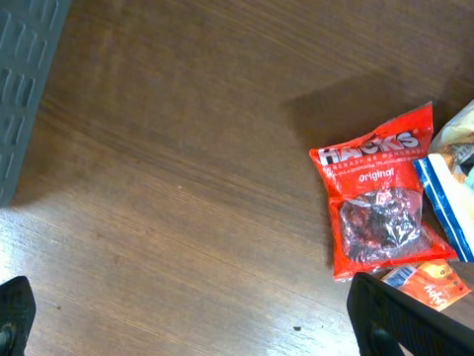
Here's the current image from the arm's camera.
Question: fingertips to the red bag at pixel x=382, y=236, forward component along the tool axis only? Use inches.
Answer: 7.1 inches

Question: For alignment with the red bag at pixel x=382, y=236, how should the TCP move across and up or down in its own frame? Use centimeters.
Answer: 18.3 centimeters to the right; 11.4 centimeters down

